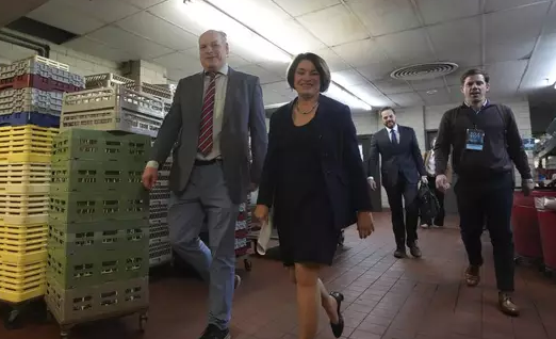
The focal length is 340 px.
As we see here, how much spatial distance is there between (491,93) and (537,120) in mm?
4771

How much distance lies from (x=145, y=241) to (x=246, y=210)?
1.69 m

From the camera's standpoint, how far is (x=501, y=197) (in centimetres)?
237

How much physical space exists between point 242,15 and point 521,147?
11.2 ft

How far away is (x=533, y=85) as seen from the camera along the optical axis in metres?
8.24

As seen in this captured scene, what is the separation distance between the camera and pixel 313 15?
14.7 ft

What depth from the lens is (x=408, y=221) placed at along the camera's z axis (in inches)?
163

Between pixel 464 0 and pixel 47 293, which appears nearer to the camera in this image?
pixel 47 293

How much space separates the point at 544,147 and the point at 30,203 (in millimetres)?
7208

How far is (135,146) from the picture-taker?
1957 millimetres

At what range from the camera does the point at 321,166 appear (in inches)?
56.5

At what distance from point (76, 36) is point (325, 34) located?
11.9 feet

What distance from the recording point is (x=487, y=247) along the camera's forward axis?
4.65 meters

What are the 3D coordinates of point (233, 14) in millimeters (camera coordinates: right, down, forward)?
(-572, -1972, 4338)

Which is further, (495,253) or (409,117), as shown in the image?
(409,117)

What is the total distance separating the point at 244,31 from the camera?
4890 mm

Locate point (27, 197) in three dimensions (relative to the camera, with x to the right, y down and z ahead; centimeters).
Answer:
(-154, 17, 200)

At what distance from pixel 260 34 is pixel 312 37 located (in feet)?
2.62

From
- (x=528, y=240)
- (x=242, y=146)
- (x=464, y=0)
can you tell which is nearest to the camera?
(x=242, y=146)

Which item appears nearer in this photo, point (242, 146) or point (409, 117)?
point (242, 146)

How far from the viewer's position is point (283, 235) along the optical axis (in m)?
1.46

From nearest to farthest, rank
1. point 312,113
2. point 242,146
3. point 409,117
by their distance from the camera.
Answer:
1. point 312,113
2. point 242,146
3. point 409,117

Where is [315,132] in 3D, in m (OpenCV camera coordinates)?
(0.16, -0.16, 1.46)
